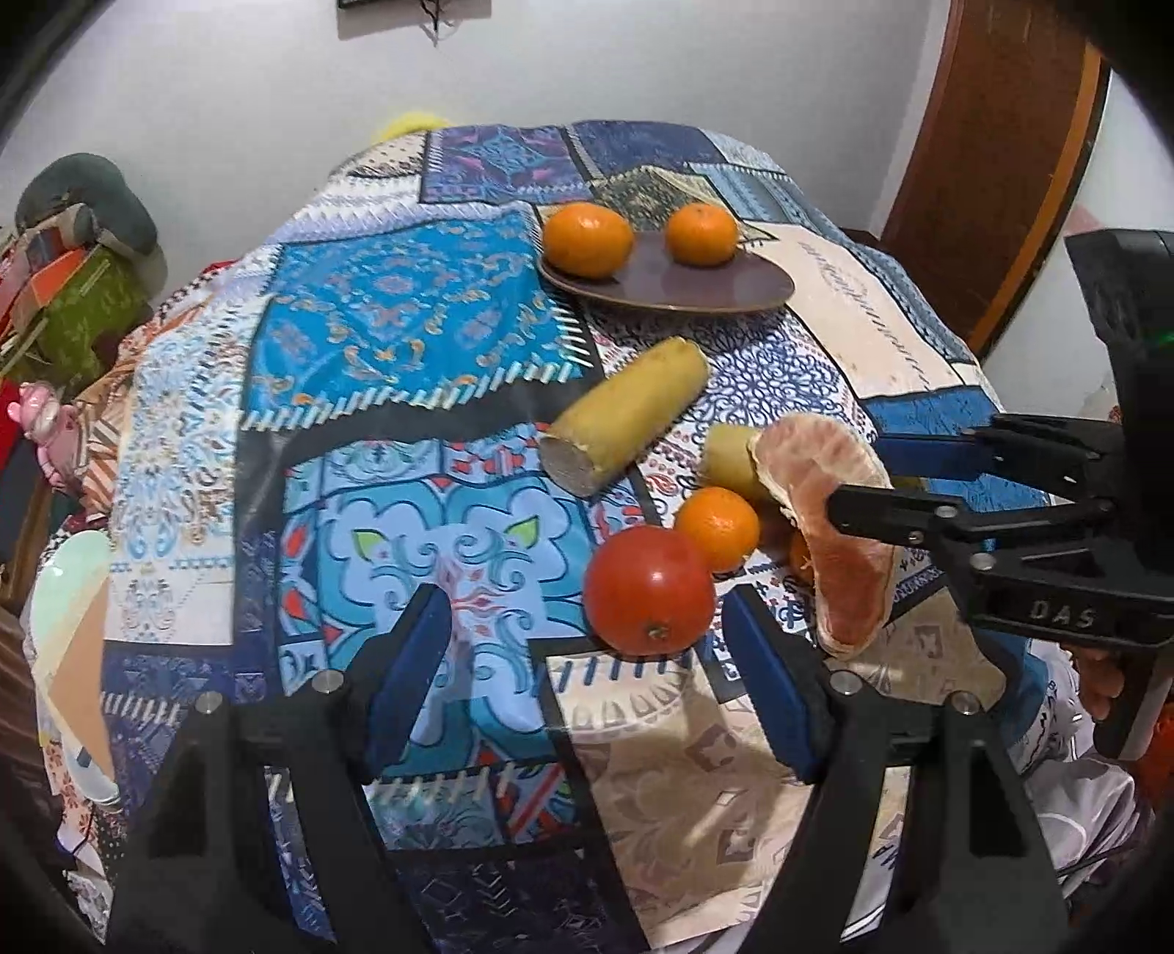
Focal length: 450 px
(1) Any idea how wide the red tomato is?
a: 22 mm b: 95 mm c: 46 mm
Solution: c
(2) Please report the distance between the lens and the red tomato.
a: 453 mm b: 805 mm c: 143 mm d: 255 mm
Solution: c
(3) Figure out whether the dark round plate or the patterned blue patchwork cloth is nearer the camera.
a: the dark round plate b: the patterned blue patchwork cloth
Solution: b
